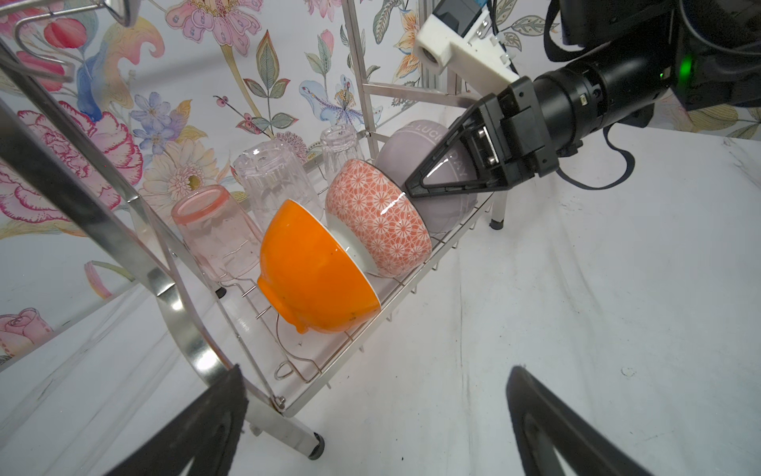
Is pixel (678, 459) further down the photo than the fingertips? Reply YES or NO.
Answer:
YES.
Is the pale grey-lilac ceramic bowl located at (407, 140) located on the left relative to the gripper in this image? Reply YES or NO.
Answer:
NO
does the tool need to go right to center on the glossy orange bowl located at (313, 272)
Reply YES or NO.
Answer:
NO
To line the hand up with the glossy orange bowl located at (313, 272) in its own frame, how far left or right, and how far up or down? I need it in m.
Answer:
Move the gripper 0.043 m to the left and 0.022 m down.
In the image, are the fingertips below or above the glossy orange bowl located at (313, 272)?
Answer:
In the image, the fingertips are below the glossy orange bowl located at (313, 272).
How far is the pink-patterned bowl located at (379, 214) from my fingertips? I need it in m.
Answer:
approx 0.132 m
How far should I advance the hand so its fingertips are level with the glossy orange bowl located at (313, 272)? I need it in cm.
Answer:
9.7 cm from the fingertips.
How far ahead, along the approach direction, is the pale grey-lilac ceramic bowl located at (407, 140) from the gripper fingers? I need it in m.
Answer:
Still 0.200 m.
